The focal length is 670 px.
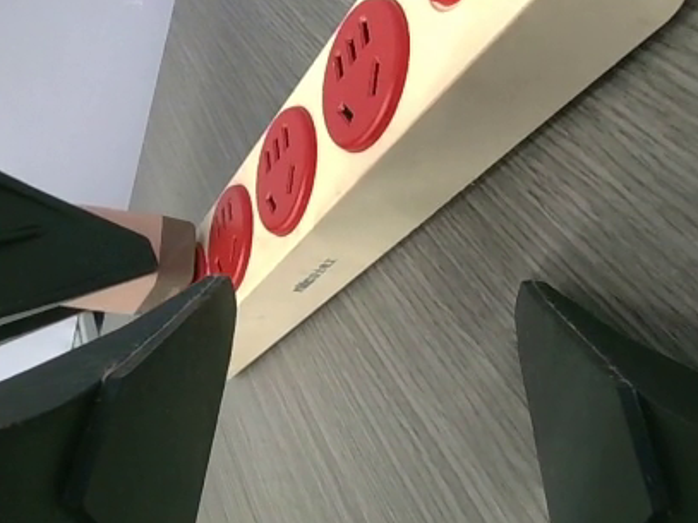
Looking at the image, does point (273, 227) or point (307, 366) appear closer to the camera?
point (273, 227)

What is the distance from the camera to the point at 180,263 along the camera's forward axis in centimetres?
24.2

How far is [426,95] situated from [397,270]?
0.073m

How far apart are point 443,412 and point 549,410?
0.188 feet

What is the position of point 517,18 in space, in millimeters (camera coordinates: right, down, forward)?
(28, -41, 109)

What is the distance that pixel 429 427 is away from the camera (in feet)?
0.595

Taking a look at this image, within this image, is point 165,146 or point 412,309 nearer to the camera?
point 412,309

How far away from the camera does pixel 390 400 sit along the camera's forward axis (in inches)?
7.76

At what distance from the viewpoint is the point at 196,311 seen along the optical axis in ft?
0.402

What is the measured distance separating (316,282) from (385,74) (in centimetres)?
8.0

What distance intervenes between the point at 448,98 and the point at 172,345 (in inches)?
2.67

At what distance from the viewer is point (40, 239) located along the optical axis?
21.3 centimetres

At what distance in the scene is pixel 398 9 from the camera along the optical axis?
0.139 metres

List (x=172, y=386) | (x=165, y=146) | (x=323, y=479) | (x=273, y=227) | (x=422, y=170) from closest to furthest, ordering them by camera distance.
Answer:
(x=172, y=386) → (x=422, y=170) → (x=273, y=227) → (x=323, y=479) → (x=165, y=146)

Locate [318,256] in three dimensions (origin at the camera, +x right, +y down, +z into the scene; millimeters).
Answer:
(-8, -2, 187)

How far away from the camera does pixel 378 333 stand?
0.202 meters

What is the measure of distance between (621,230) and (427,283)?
0.063m

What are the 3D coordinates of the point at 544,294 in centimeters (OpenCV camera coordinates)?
(3.8, 0.6, 13.0)

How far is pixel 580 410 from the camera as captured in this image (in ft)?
0.335

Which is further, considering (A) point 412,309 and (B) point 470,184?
(A) point 412,309

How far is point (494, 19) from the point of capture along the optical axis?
113mm

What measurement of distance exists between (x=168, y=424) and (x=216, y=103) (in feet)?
0.774

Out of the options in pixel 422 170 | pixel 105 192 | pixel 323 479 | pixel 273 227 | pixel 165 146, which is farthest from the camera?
pixel 105 192
